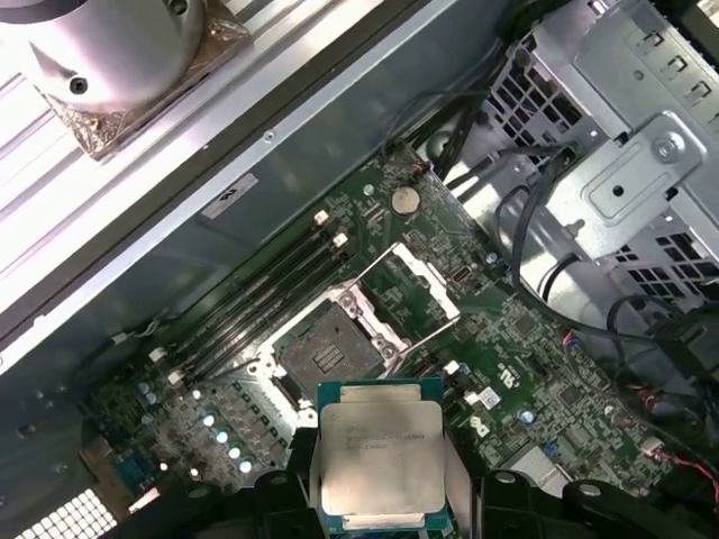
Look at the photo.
**Question:** Please tell me the depth of the thin silver-grey cpu cover at 436,294 as seen from the camera. [centimetres] No need to be exact.
**Answer:** 32 cm

**Question:** Please tell me the depth of pixel 17,193 as seen from the camera. [centimetres] No need to be exact.
**Answer:** 35 cm

**Question:** Please tell me the depth of pixel 381,280 as seen from the camera. [centimetres] No need to be exact.
**Answer:** 32 cm

**Question:** Please tell me the depth of pixel 525,407 as seen from the camera. [centimetres] No need to be exact.
**Answer:** 31 cm

